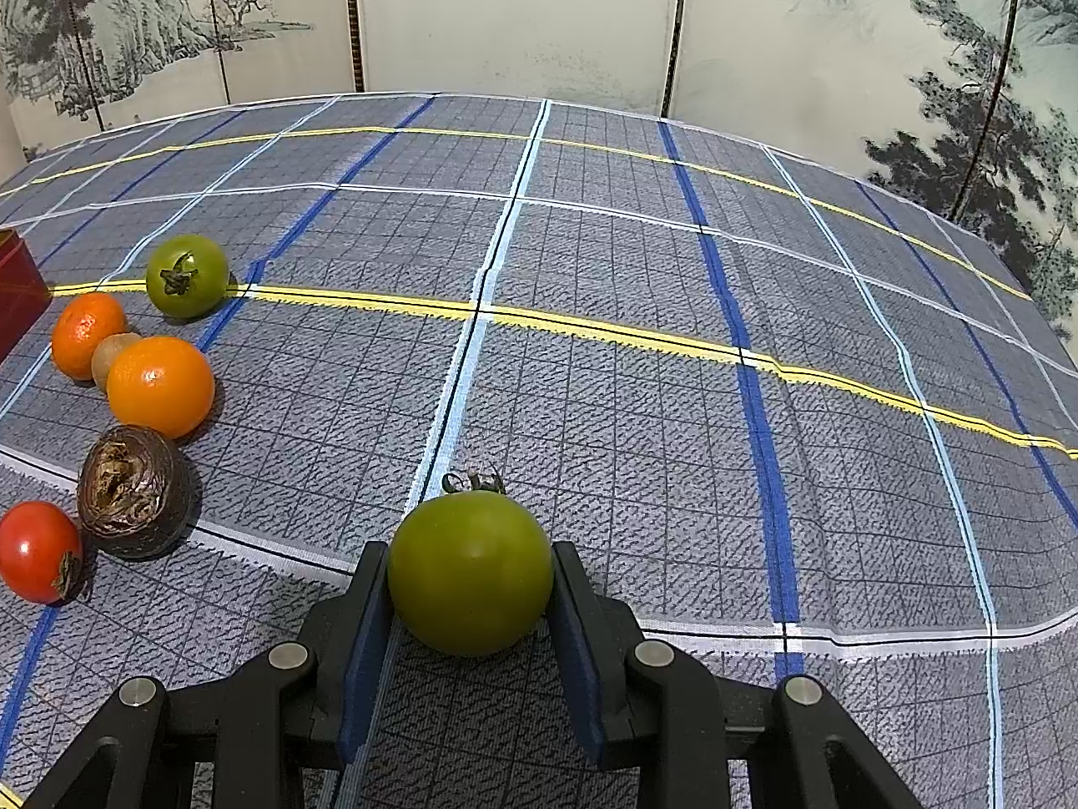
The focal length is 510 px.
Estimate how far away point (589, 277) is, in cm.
20.8
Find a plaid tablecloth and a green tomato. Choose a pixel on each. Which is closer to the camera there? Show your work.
Plaid tablecloth: pixel (635, 401), depth ~ 16.3 cm
Green tomato: pixel (470, 571), depth ~ 9.4 cm
Comparison: 9.4 < 16.3
Answer: green tomato
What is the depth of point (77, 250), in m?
0.256
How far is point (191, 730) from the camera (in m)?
0.061
